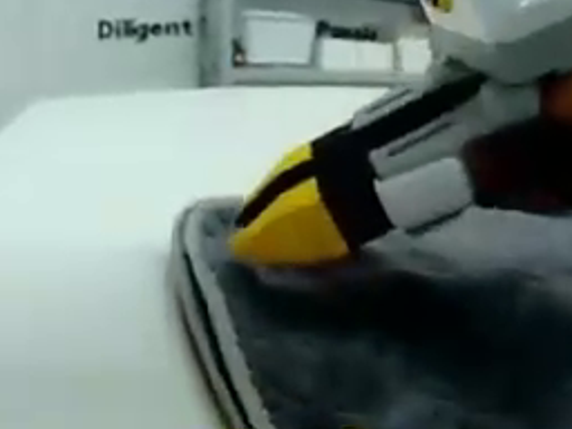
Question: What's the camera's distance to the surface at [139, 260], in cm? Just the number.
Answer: 25.3

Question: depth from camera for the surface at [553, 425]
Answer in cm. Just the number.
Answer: 13.0

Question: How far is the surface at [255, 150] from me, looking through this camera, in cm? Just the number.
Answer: 49.1

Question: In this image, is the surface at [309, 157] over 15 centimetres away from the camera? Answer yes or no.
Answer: yes

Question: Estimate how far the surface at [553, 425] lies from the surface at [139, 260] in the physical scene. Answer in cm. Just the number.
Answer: 21.6

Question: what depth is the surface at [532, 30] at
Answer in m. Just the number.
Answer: 0.136

